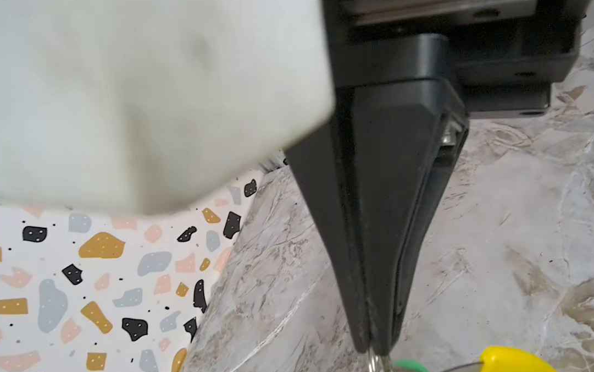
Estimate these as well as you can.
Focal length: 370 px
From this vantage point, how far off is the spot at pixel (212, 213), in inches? Roughly 30.0 in from the viewpoint.
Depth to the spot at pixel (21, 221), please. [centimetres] It's roughly 54.8 cm from the lens.
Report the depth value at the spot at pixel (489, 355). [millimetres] Approximately 119 mm.
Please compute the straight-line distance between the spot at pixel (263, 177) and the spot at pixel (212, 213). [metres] It comes to 0.159 m.
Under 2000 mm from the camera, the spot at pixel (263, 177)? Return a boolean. true
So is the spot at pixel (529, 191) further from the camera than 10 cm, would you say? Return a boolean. true
